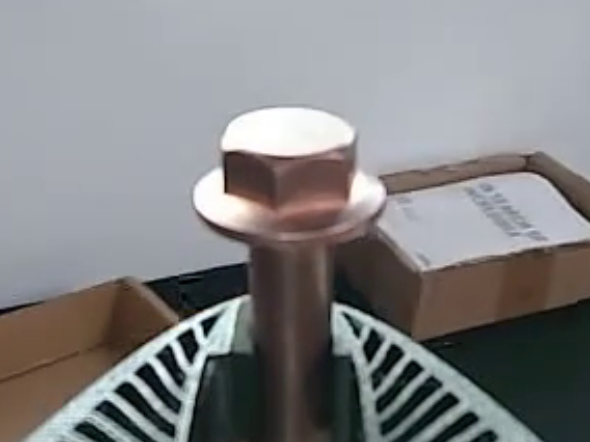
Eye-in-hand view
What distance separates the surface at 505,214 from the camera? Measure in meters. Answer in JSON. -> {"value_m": 0.614}
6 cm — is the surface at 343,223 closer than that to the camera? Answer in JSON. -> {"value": false}
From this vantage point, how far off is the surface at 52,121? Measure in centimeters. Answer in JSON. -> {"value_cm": 48.7}
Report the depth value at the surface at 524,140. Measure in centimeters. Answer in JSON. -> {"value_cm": 67.8}
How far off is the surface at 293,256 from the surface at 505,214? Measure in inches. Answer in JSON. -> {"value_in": 20.4}
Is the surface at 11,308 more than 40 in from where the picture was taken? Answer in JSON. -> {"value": false}
